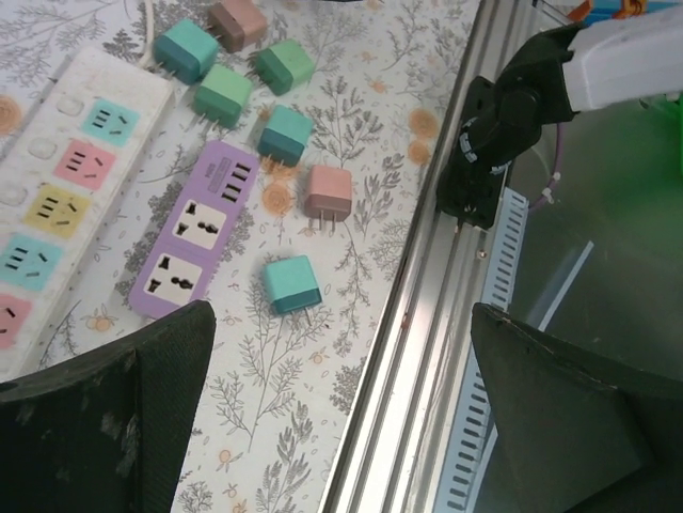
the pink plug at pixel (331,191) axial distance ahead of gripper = 0.22 meters.
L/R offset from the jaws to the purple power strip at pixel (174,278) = Left by 0.13 meters.
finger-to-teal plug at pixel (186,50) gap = 0.34 meters.
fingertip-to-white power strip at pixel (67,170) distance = 0.28 meters.
